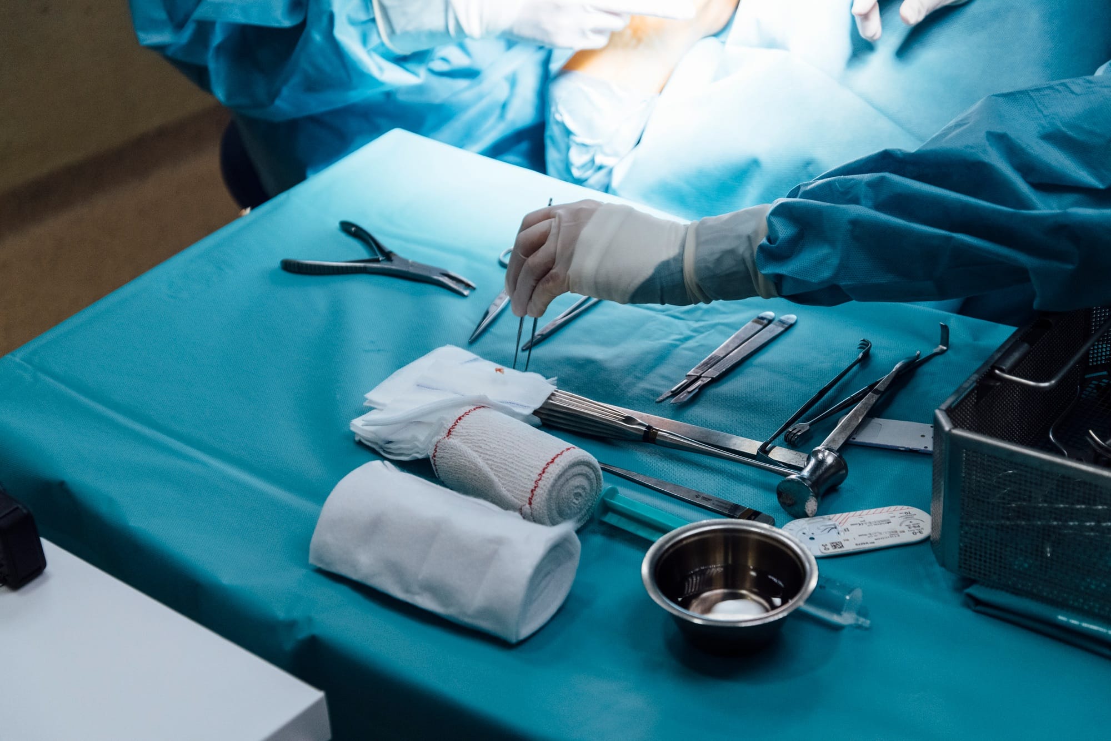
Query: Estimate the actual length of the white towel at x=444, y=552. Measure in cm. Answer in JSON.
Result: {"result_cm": 16.4}
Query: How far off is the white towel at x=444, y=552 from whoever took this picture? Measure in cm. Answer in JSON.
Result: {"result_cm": 91.0}
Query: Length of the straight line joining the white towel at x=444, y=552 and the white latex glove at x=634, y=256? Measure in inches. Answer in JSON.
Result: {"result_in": 12.2}
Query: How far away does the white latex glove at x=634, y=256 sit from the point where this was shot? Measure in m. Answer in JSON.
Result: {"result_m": 1.107}
